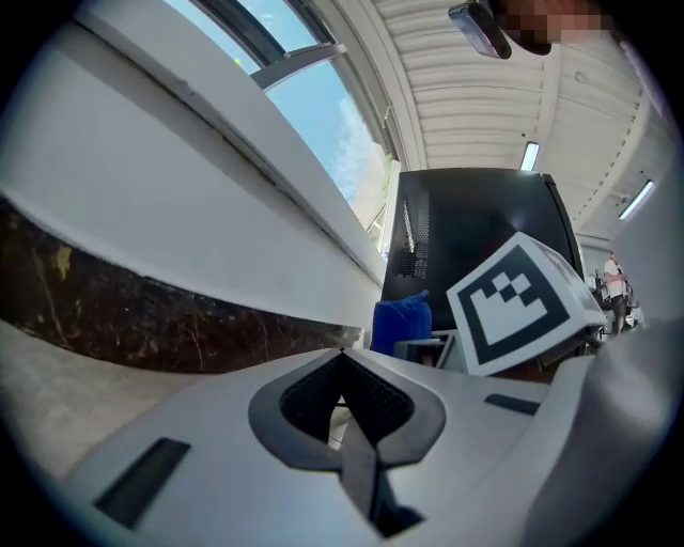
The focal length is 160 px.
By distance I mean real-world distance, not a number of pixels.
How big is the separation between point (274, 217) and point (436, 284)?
0.941 ft

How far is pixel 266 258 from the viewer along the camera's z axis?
0.795 feet

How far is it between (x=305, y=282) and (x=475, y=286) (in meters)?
0.281

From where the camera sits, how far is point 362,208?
1574 mm

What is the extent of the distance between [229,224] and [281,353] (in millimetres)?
226

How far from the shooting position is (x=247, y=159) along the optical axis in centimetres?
19.2

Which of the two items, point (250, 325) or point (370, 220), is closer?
point (250, 325)

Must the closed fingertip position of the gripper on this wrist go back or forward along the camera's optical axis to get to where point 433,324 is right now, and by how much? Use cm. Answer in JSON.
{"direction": "forward", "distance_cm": 11.2}

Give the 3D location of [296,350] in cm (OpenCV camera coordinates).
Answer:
(-8.6, 15.8, 29.3)

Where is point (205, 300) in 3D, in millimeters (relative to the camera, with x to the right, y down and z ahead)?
(-161, 36, 159)

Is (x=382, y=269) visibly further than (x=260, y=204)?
Yes

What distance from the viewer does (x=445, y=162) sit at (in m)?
2.256

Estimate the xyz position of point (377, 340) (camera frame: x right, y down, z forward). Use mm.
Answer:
(50, 94, 205)

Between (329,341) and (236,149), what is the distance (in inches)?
16.96

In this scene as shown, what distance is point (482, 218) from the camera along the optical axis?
229 mm

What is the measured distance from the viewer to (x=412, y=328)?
187 mm

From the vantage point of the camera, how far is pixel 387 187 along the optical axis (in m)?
2.043

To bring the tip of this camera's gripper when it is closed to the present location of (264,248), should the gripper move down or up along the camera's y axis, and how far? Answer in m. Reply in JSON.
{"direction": "up", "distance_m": 0.089}

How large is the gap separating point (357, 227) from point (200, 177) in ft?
1.206

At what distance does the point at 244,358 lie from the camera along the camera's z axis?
0.657ft

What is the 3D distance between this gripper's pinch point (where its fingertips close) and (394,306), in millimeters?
106

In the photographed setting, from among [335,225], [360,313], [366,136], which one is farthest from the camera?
[366,136]

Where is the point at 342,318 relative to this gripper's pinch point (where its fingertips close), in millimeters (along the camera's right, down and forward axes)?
(-2, 82, 334)

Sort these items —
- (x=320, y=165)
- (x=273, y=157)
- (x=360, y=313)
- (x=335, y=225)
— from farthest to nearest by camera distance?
(x=360, y=313)
(x=335, y=225)
(x=320, y=165)
(x=273, y=157)

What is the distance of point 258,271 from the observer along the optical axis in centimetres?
23.0

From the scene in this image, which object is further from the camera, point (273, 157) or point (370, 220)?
point (370, 220)

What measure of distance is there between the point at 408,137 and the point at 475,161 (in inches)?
52.88
